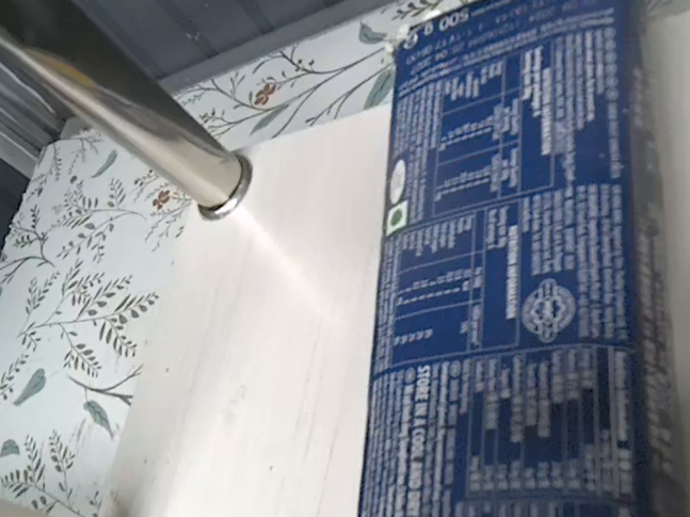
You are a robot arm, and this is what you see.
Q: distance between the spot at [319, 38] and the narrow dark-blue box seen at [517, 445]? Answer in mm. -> approx. 364mm
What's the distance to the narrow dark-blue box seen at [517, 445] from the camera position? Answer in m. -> approx. 0.156m
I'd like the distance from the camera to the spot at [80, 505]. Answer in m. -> approx. 0.378m
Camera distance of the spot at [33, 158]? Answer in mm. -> approx. 673mm
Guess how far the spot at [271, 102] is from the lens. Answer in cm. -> approx. 46.9cm
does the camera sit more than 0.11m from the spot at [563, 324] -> yep
